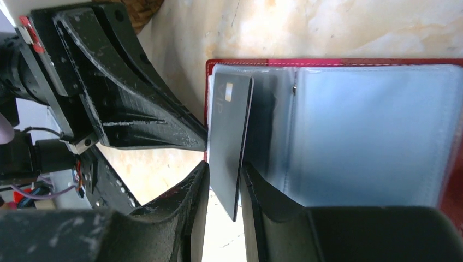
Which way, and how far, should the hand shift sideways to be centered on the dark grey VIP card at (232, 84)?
0.004 m to the right

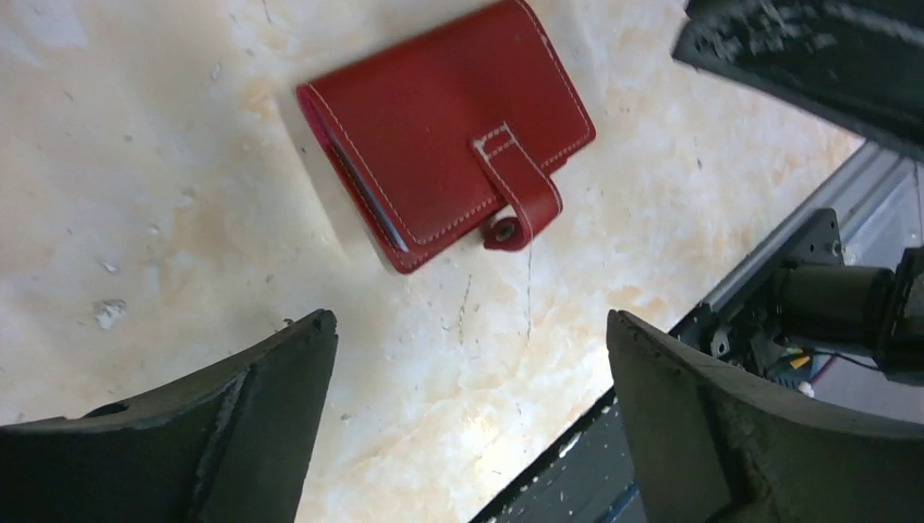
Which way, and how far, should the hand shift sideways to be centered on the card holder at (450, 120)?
0.007 m to the left

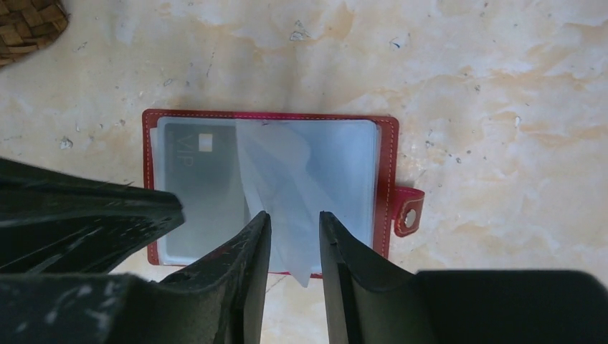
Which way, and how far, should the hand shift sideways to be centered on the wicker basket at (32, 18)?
0.152 m to the left

